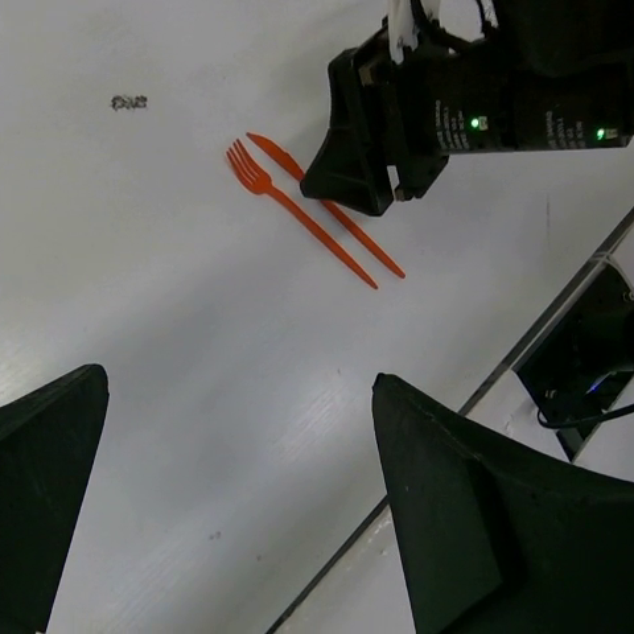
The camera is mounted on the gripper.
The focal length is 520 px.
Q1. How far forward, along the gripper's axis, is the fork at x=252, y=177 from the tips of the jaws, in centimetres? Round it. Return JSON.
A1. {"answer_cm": 29}

